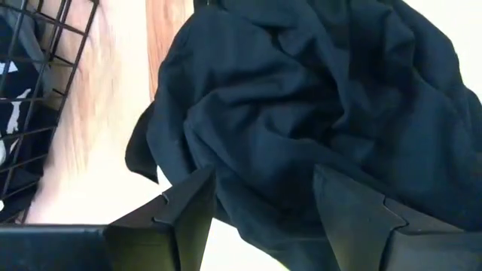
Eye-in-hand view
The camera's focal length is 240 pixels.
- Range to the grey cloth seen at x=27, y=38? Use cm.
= 17.6
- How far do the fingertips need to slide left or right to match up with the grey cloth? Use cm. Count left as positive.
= 16.7
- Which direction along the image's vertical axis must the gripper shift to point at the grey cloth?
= up
